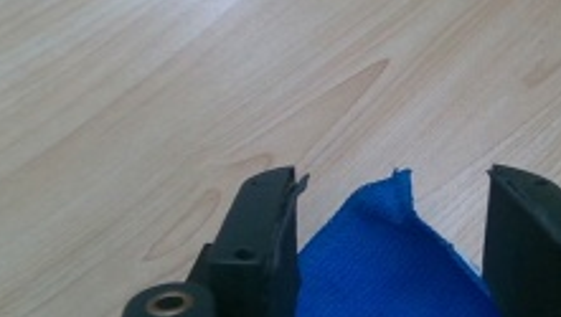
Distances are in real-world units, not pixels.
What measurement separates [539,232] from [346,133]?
149 millimetres

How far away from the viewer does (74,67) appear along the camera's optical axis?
24.7cm

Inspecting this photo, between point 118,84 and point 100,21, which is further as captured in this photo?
point 100,21

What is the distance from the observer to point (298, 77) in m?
0.242

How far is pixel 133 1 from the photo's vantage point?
0.882 feet

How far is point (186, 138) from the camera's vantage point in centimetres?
22.5

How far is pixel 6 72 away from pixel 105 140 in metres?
0.059

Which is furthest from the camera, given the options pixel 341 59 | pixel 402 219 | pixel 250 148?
pixel 341 59

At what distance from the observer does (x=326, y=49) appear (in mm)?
250

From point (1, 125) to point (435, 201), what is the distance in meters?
0.174

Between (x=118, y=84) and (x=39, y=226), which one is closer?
(x=39, y=226)

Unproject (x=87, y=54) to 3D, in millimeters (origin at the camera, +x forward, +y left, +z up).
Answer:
(251, 83, 45)

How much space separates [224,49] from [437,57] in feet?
0.315

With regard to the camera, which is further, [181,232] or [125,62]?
[125,62]

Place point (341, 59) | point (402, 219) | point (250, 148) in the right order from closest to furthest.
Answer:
point (402, 219), point (250, 148), point (341, 59)

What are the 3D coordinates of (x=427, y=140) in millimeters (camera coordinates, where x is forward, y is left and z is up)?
(222, -61, 7)

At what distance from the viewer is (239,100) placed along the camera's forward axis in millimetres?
235

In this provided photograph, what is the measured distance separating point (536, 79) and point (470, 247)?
92mm

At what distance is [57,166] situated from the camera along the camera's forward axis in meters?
0.220

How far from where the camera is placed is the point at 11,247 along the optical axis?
202 millimetres

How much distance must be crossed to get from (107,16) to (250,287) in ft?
0.719

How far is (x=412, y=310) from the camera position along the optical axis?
17.8 cm

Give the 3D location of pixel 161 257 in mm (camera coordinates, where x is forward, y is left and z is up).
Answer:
(198, 41, -35)
